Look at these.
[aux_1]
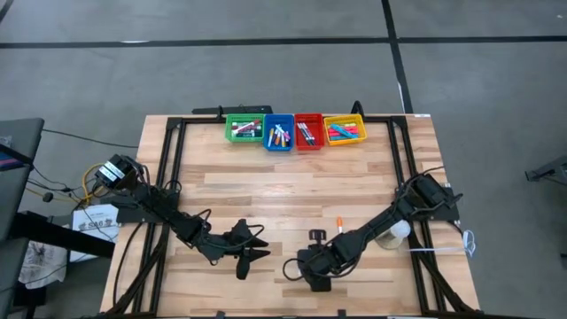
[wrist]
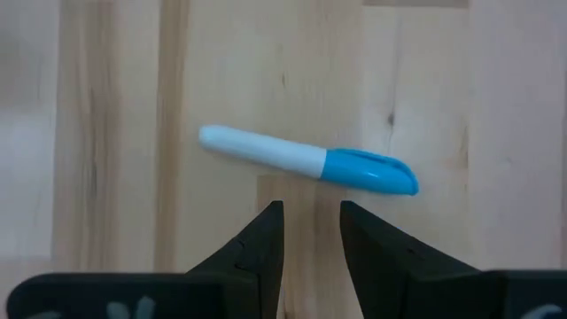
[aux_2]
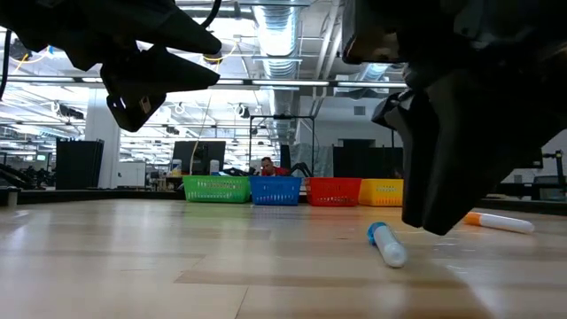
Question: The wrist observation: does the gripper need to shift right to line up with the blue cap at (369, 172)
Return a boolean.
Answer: true

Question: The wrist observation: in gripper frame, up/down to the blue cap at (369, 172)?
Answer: up: 13 mm

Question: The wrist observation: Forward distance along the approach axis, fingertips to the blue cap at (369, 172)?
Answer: 7 mm

